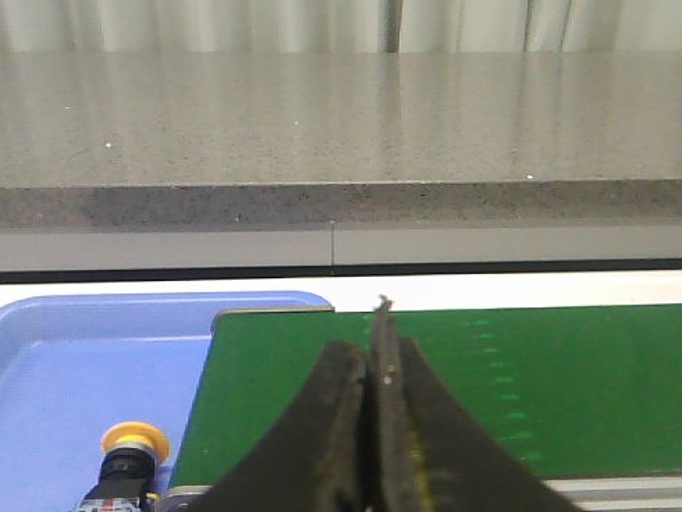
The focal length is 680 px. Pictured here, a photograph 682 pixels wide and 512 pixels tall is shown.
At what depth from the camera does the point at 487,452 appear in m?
0.076

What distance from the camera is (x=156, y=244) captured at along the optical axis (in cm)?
62.3

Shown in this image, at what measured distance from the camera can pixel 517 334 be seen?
42.6cm

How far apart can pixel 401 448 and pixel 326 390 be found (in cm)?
1.9

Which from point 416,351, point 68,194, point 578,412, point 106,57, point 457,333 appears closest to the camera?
point 416,351

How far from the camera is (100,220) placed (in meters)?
0.609

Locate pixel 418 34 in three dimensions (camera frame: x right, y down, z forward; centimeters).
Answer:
(13.5, -39.0, 118.0)

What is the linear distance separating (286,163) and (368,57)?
0.563 metres

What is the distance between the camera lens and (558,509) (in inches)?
2.57

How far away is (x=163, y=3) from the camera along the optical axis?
1171mm

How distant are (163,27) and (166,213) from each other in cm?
70.4

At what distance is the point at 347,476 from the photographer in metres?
0.080

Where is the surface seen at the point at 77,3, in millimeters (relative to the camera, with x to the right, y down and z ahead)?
(-446, -428, 1164)

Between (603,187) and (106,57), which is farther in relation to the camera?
(106,57)

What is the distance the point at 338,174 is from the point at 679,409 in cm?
34.7

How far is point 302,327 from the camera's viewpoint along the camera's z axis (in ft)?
1.443

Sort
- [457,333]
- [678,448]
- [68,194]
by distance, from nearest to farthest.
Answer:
[678,448] → [457,333] → [68,194]

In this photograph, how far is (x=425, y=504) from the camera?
0.067m

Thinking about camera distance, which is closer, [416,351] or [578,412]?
[416,351]

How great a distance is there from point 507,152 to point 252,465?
626 millimetres

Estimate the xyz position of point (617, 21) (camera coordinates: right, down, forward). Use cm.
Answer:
(49.4, -41.9, 119.3)

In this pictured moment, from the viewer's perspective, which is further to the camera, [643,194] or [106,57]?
[106,57]

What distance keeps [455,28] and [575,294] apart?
2.378 ft
